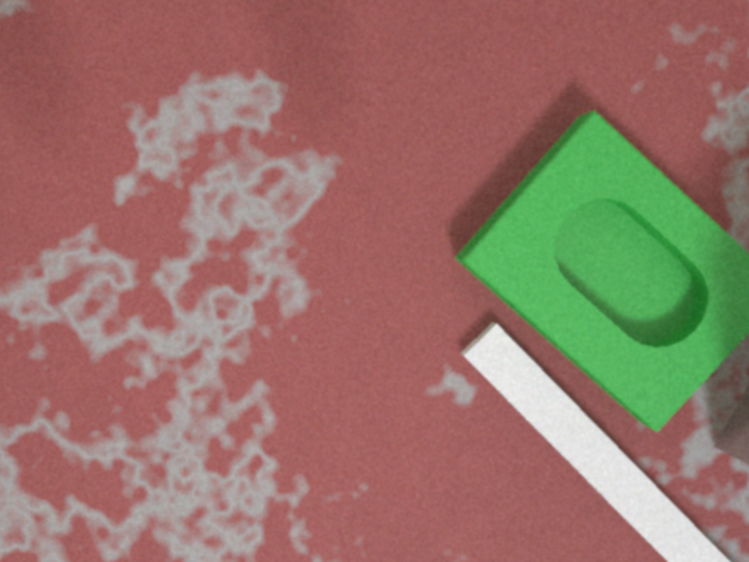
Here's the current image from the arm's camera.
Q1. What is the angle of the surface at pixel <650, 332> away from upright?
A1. 90°.

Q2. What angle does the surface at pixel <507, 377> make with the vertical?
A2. 90°.

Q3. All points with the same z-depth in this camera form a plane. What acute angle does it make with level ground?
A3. 7°.

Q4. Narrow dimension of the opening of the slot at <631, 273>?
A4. 2.2 cm.

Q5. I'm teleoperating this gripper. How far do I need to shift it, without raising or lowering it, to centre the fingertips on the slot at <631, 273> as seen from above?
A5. 9.1 cm.

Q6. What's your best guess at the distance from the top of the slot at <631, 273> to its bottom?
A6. 0.7 cm.

